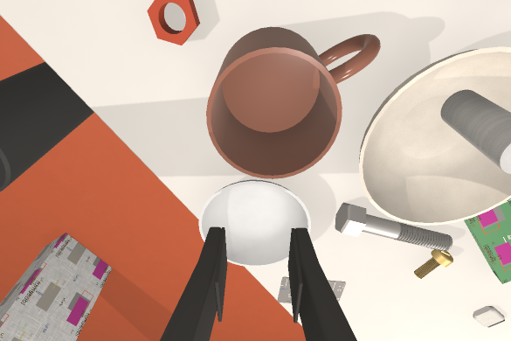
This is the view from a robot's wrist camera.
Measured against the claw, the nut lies left.
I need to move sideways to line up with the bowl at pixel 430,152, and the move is 16.6 cm to the right.
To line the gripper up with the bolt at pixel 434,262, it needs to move 21.3 cm to the right.
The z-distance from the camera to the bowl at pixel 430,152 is 30.4 cm.
